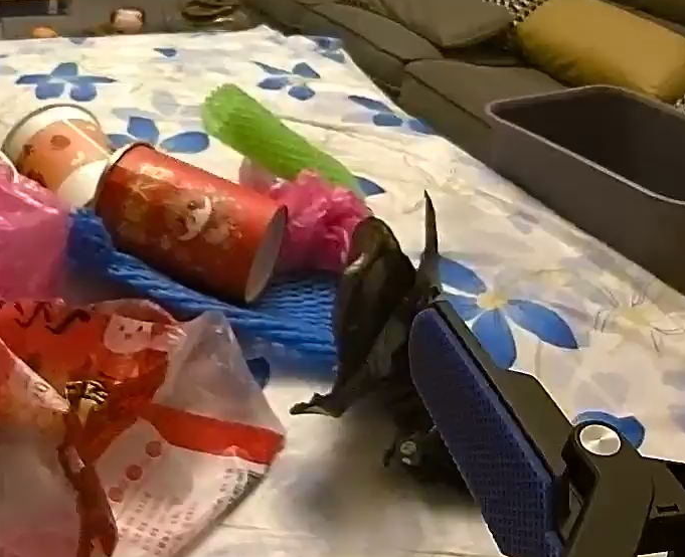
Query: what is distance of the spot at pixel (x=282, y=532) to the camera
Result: 8.5 in
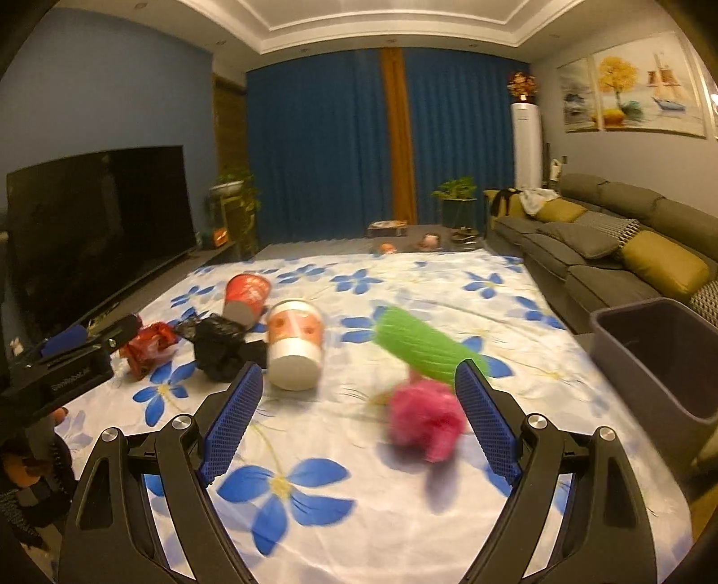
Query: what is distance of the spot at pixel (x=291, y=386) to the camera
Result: 10.0 in
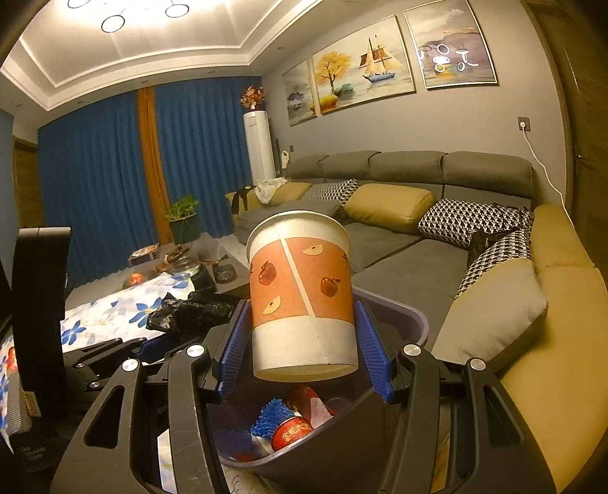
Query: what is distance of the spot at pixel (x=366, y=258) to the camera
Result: 45.5 in
